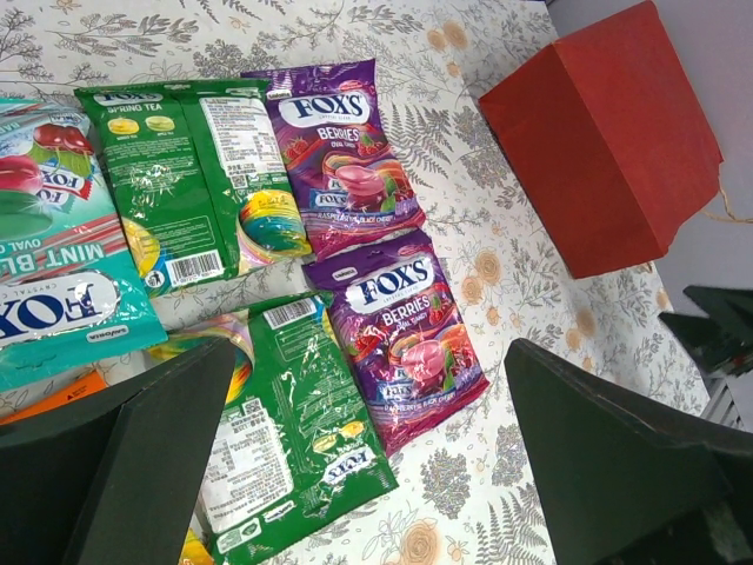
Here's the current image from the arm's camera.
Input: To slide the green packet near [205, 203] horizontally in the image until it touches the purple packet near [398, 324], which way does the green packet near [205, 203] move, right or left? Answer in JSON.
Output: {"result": "right"}
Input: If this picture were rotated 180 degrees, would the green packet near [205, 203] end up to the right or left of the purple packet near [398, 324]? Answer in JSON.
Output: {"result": "right"}
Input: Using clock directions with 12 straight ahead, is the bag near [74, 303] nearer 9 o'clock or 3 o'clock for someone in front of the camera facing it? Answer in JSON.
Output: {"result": "3 o'clock"}
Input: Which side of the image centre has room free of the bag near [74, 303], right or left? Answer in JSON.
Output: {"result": "right"}
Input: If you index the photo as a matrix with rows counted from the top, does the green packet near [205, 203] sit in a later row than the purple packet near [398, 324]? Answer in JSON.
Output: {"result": "no"}
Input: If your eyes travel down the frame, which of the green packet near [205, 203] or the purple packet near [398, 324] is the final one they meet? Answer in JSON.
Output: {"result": "the purple packet"}
